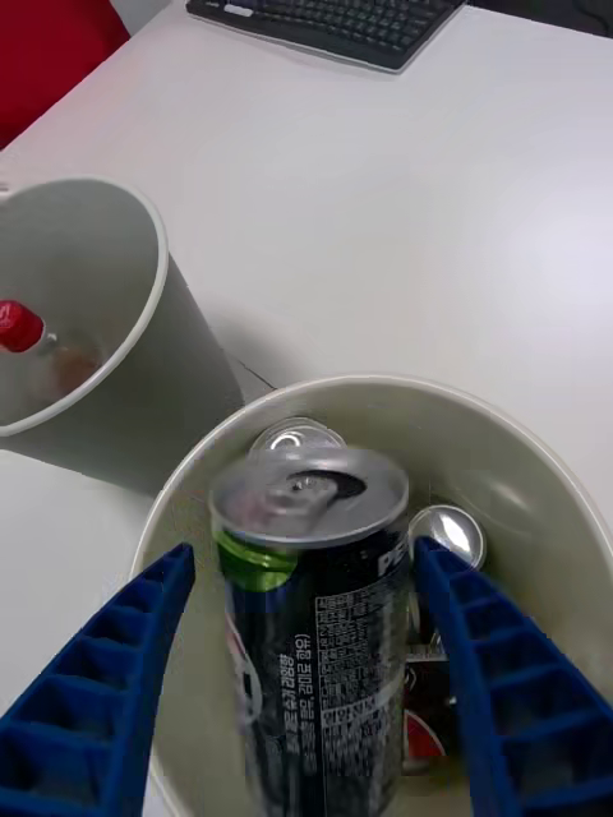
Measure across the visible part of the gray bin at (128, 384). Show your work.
True size ≈ 23.6 cm
Edge pixels: (121, 189), (121, 487)
Size in pixels = 487 − 189 = 298 px
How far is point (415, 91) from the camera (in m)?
0.65
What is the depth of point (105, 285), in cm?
44.2
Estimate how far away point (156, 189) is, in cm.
68.3
